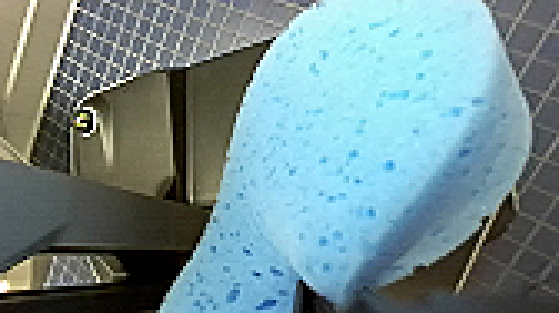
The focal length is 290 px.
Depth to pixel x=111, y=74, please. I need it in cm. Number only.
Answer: 87.3
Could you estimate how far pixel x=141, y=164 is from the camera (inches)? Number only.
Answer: 18.9
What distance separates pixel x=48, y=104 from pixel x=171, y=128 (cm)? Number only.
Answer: 79.1
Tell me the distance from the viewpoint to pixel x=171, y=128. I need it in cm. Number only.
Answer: 46.7
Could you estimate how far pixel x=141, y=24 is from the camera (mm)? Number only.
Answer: 832
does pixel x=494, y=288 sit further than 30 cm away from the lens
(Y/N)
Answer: Y
